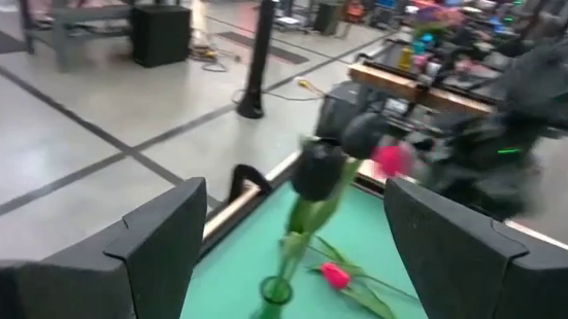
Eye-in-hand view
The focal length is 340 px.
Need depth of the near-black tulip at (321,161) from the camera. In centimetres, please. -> 21.6 centimetres
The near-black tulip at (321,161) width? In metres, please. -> 0.031 metres
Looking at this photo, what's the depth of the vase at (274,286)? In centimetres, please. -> 36.3 centimetres
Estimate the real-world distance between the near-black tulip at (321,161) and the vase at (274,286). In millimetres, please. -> 210 millimetres
